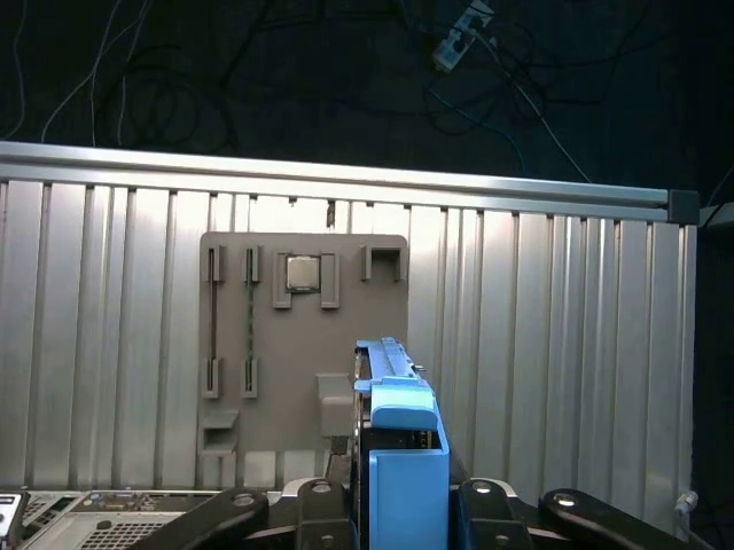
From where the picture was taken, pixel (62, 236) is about 442 millimeters away.
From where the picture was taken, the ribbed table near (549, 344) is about 494 millimeters away.
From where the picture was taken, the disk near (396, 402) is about 111 millimeters away.
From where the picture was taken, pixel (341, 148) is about 1316 millimeters away.
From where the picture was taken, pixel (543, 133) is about 1384 millimeters away.
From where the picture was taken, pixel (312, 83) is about 1309 millimeters away.
